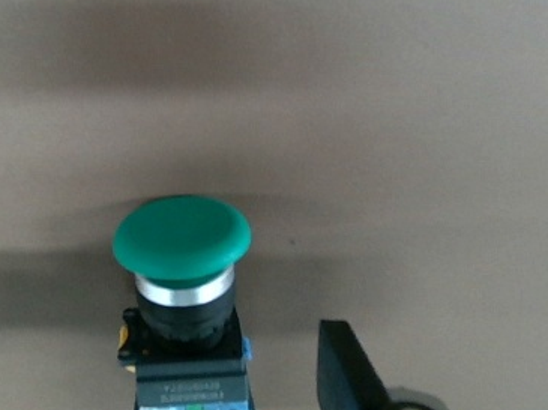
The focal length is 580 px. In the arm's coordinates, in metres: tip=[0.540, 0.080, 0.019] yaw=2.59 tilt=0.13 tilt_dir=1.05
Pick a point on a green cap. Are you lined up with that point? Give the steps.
Green cap: at (182, 239)
Spot straight below the gripper: (153, 333)
Offset right in the image: about 0.008 m
Offset up in the image: about 0.029 m
Image right, in the arm's axes = (cos(yaw), sin(yaw)) = (cos(2.59), sin(2.59)) = (-0.852, 0.524)
Image up, in the arm's axes = (-sin(yaw), cos(yaw)) = (-0.524, -0.852)
Move = offset right * image right + offset up * image up = 0.008 * (-0.852, 0.524) + 0.029 * (-0.524, -0.852) = (-0.022, -0.021) m
Goal = tip + move = (0.540, 0.080) + (-0.022, -0.021) = (0.518, 0.059) m
Distance to move = sqrt((-0.022)^2 + (-0.021)^2) = 0.030 m
Lined up (within 0.02 m)? 0.030 >= 0.02, so no
